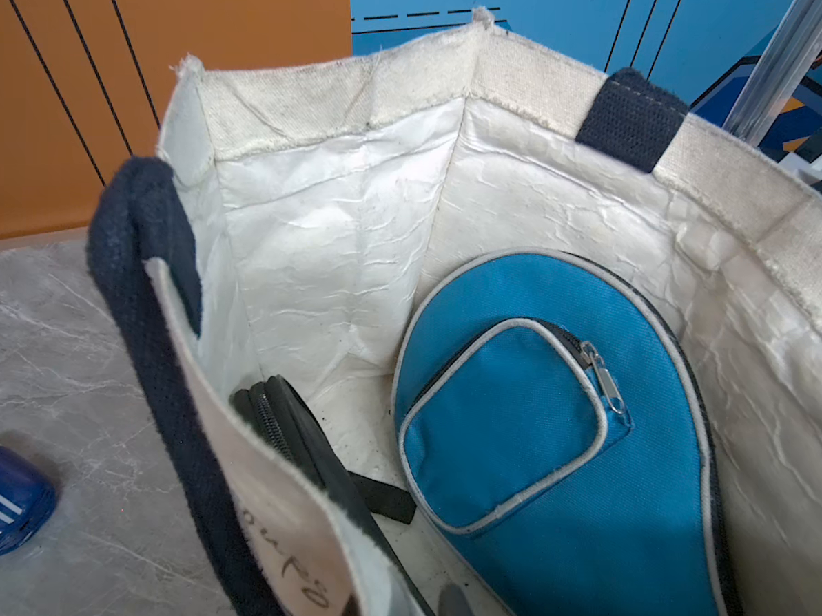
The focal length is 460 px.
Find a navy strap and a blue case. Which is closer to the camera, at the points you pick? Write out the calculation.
Navy strap: at (636, 113), depth ≈ 20.3 cm
Blue case: at (554, 444), depth ≈ 23.2 cm
Compare the depths: 20.3 < 23.2
Closer to the camera: navy strap
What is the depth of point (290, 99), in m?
0.17
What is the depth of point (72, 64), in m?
0.41
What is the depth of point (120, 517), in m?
0.32
